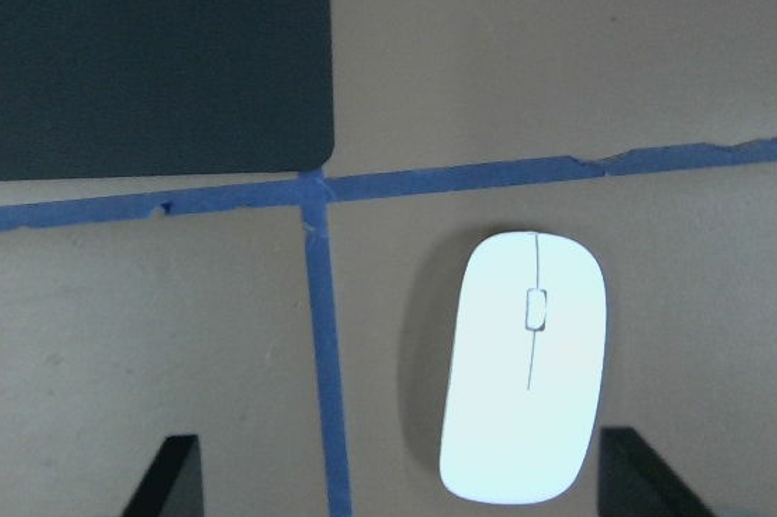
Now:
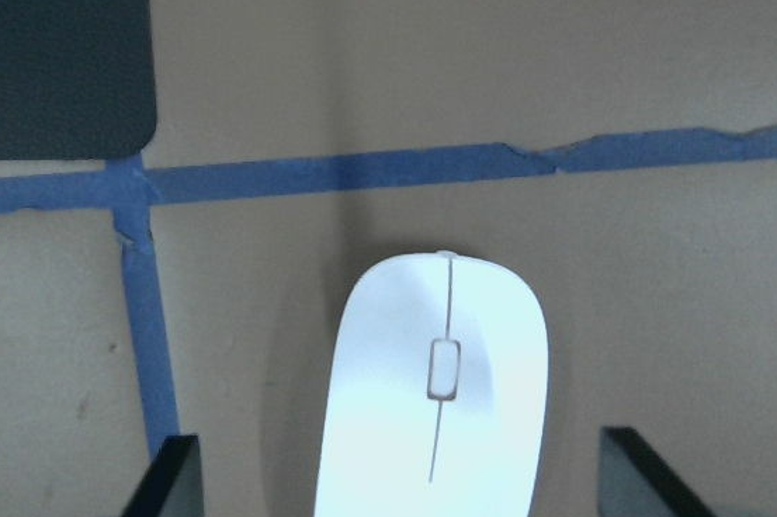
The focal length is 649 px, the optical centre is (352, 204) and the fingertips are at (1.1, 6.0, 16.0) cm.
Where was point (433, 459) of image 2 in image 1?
[530, 373]
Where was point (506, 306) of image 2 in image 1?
[576, 266]
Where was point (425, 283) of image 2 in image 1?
[519, 251]
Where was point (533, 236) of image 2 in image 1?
[590, 220]
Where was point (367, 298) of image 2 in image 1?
[479, 263]
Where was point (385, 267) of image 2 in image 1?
[491, 241]
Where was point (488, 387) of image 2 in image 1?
[566, 321]
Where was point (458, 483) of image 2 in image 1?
[547, 390]
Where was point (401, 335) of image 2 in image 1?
[504, 287]
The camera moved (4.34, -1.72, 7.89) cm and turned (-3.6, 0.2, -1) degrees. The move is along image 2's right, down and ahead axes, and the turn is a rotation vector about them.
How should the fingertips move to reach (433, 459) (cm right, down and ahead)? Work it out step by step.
Same point in image 1: (530, 373)
Lens distortion: small
Corrected for the turn = (530, 373) rotated by (3.6, -0.2, 1) degrees = (522, 333)
Shift in y = 333 − 459 = -126 px
Pixels from centre = 333 − 204 = 129 px
Depth = (focal length × move down − pixels from centre × move ahead) ÷ shift = (649 × (-1.72) − 129 × 7.89) ÷ (-126) = (-1116.28 − 1017.81) ÷ (-126) = -2134.09 ÷ (-126) = 16.9 cm
Right of the camera = (x − centre x) × depth ÷ focal length = (433 − 352) × 16.9 ÷ 649 = 2.1 cm
Down from the camera = (y − centre y) × depth ÷ focal length = (459 − 204) × 16.9 ÷ 649 = 6.6 cm
From the fingertips = (right, down, depth) − fingertips = (2.1, 6.6, 16.9) − (1.1, 6.0, 16.0) = (1.0, 0.6, 0.9) cm
Between the fingers? maybe
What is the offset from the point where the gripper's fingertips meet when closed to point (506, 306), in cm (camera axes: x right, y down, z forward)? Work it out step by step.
Same point in image 1: (576, 266)
Lens distortion: small
Corrected for the turn = (576, 266) rotated by (3.6, -0.2, 1) degrees = (572, 229)
Shift in y = 229 − 306 = -77 px
Pixels from centre = 229 − 204 = 25 px
Depth = (focal length × move down − pixels from centre × move ahead) ÷ shift = (649 × (-1.72) − 25 × 7.89) ÷ (-77) = (-1116.28 − 197.25) ÷ (-77) = -1313.53 ÷ (-77) = 17.1 cm
Right of the camera = (x − centre x) × depth ÷ focal length = (506 − 352) × 17.1 ÷ 649 = 4.1 cm
Down from the camera = (y − centre y) × depth ÷ focal length = (306 − 204) × 17.1 ÷ 649 = 2.7 cm
From the fingertips = (right, down, depth) − fingertips = (4.1, 2.7, 17.1) − (1.1, 6.0, 16.0) = (3.0, -3.3, 1.1) cm
Between the fingers? no
